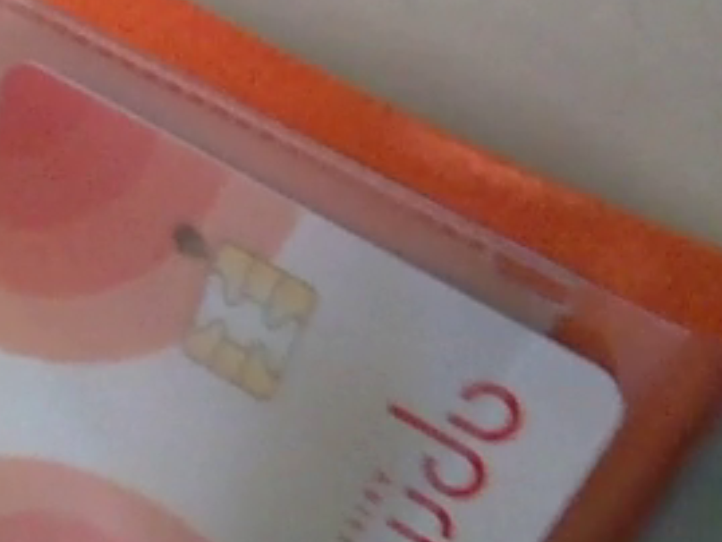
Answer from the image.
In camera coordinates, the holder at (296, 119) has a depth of 8.2 cm.
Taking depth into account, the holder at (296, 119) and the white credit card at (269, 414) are 2.4 cm apart.
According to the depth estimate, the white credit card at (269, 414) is 8.6 cm from the camera.
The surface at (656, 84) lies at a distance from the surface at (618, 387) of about 2.2 cm.
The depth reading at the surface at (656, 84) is 7.9 cm.
